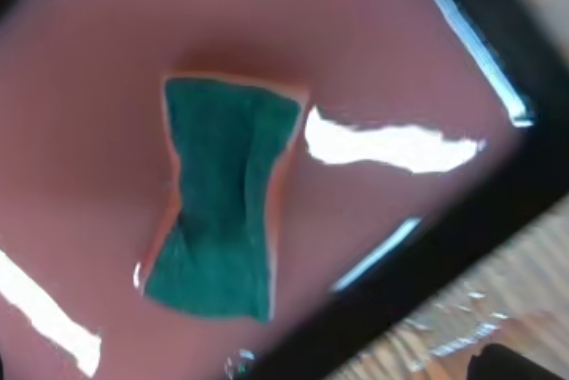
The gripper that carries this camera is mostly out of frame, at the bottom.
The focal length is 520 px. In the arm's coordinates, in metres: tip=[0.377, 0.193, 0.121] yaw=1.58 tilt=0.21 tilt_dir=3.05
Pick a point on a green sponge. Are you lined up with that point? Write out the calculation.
Green sponge: at (232, 121)
Spot straight below the gripper: (229, 210)
Gap right in the image ≈ 0.001 m
Gap up in the image ≈ 0.033 m
Image right, in the arm's axes = (cos(yaw), sin(yaw)) = (cos(1.58), sin(1.58)) = (-0.009, 1.000)
Image up, in the arm's axes = (-sin(yaw), cos(yaw)) = (-1.000, -0.009)
Move = gap right × image right + gap up × image up = 0.001 × (-0.009, 1.000) + 0.033 × (-1.000, -0.009) = (-0.033, 0.001) m
Goal = tip + move = (0.377, 0.193) + (-0.033, 0.001) = (0.344, 0.194) m
Length of the move = √((-0.033)² + 0.001²) = 0.033 m
Lined up (within 0.02 m)? 0.033 ≥ 0.02, so no
